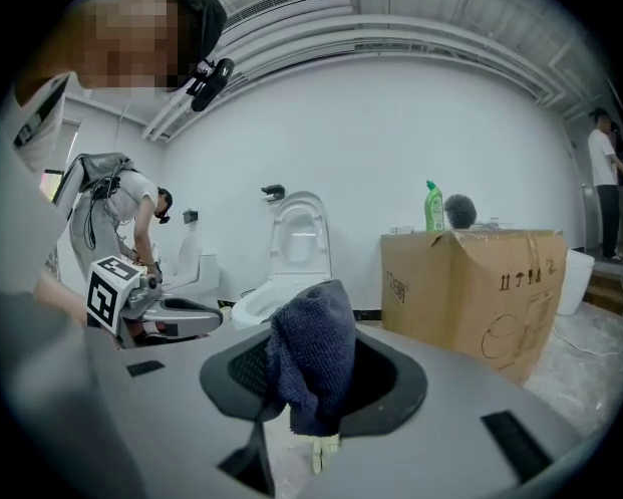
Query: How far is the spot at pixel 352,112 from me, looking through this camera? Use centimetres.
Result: 98.8
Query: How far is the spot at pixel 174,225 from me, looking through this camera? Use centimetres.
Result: 163.6
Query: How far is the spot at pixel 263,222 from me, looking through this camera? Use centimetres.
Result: 126.1
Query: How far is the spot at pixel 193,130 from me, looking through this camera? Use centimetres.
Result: 148.8
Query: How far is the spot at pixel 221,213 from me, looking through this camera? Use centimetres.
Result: 138.2
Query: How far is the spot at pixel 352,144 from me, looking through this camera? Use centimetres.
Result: 101.9
